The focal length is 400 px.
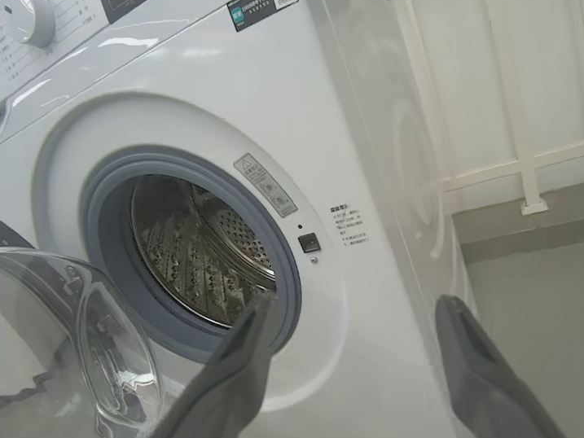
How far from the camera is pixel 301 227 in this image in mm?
465

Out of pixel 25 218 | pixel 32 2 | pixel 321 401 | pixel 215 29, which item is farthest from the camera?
pixel 25 218

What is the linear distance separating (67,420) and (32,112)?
363 millimetres

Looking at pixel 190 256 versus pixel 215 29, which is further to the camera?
pixel 190 256

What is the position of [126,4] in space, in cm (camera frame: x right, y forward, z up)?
(-15.6, 43.3, 20.3)

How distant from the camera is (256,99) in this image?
0.409m

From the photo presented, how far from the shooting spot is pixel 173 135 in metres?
0.485

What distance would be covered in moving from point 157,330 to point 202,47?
0.427 m

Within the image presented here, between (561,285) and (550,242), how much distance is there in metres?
0.202

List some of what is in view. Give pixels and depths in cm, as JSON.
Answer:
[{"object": "white railing", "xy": [516, 114], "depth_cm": 108.3}]

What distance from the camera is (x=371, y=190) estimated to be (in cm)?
39.8

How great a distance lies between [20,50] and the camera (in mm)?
517

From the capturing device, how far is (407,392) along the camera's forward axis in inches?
18.65

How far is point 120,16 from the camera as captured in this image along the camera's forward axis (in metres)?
0.442

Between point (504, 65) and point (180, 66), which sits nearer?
point (180, 66)

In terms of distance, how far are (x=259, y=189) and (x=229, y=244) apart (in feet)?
1.619

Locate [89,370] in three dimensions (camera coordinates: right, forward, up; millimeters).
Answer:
(-229, 465, -172)

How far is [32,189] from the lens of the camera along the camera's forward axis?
59.7 cm
